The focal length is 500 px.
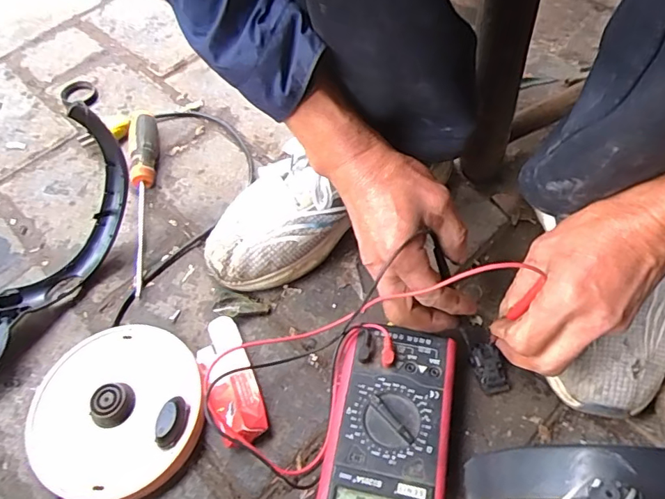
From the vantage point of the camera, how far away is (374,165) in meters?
0.367

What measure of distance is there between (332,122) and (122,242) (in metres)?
0.291

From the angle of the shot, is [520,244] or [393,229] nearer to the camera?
[393,229]

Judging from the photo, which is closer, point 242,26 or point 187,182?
point 242,26

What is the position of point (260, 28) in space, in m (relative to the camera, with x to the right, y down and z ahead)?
(-0.046, -0.142, 0.320)

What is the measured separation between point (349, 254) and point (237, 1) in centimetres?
25.9

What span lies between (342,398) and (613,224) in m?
0.230

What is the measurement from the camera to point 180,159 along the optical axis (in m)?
0.599

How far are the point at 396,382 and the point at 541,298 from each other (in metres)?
0.127

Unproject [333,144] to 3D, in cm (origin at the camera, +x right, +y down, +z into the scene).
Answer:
(0.1, -7.7, 36.8)

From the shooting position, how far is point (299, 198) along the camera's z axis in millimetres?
452

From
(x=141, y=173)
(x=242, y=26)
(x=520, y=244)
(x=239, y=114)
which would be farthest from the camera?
(x=239, y=114)

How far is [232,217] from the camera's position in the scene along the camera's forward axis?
49.0 centimetres

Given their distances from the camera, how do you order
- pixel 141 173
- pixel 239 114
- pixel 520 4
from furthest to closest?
pixel 239 114 > pixel 141 173 > pixel 520 4

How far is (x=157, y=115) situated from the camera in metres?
0.628

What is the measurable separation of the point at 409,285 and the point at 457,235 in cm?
5.3

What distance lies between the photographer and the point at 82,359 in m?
0.445

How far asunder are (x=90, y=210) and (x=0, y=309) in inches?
6.04

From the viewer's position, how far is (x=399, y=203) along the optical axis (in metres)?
0.360

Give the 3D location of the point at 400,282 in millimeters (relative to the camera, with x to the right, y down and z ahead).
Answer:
(52, 25, 387)

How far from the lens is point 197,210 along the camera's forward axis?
55.1 centimetres

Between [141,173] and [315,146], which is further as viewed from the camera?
[141,173]

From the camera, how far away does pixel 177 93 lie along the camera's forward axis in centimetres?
66.9
